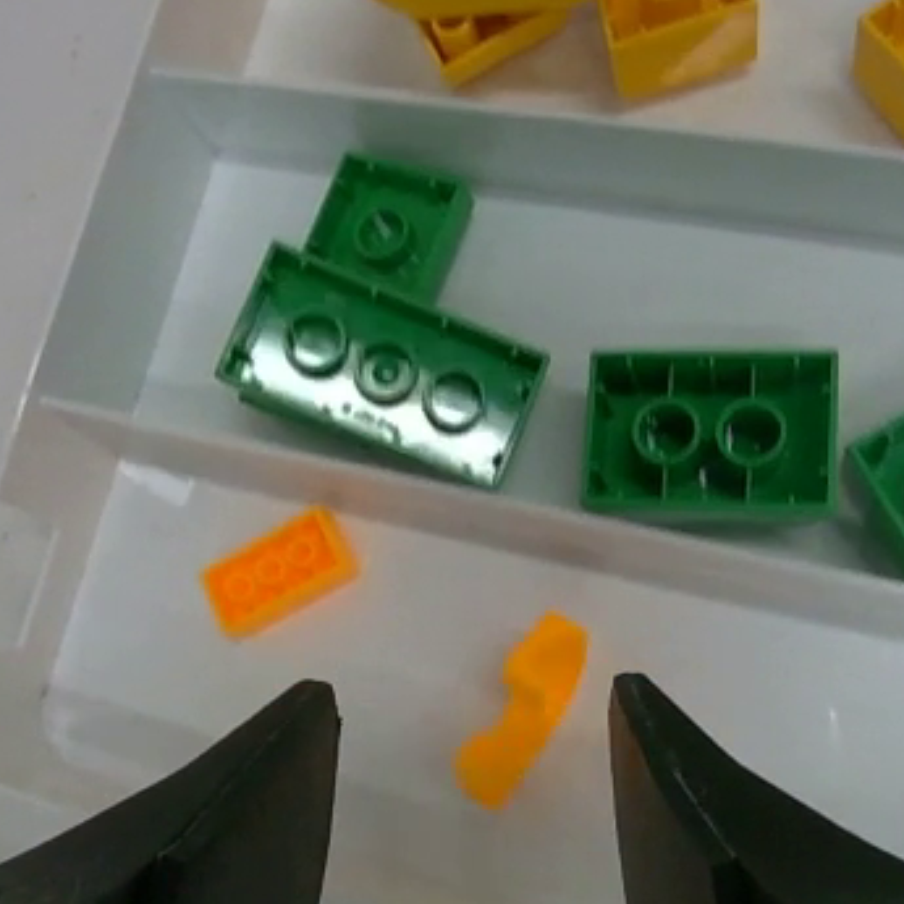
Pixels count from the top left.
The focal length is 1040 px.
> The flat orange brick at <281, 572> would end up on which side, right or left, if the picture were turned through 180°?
right
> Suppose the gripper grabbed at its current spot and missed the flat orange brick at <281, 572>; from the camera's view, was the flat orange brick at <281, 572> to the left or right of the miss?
left
